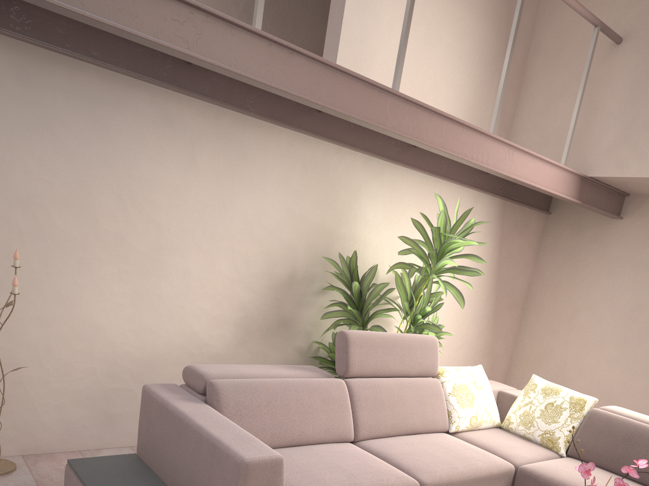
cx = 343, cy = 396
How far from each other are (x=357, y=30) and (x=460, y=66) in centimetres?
102

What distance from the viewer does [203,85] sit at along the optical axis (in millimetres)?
3143

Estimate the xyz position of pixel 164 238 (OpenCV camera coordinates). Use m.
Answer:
(-1.02, -0.90, 3.27)

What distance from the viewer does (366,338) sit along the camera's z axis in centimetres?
324

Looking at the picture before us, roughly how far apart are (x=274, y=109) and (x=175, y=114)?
0.62 m

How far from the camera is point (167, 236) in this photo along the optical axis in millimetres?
3281

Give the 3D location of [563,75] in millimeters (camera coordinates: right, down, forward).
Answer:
(1742, -2545, 4554)

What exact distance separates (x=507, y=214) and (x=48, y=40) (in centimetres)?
371

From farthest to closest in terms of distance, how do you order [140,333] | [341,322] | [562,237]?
1. [562,237]
2. [341,322]
3. [140,333]

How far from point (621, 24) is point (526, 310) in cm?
237

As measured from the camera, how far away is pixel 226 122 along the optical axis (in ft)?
10.8

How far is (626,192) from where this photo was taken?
4.77 metres

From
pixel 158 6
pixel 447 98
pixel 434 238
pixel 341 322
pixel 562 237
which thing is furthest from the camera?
pixel 562 237

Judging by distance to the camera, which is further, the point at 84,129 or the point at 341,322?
the point at 341,322

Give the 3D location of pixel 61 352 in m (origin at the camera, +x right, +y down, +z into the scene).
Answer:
(-1.53, -0.24, 3.11)

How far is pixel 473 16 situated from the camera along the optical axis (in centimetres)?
431

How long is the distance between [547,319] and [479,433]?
2309 millimetres

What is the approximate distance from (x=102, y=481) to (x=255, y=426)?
700 mm

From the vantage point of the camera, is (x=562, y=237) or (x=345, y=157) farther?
(x=562, y=237)

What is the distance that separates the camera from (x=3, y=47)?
2.58 metres

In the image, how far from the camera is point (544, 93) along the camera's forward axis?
15.4 ft

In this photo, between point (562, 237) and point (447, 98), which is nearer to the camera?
point (447, 98)

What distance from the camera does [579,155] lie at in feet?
14.7
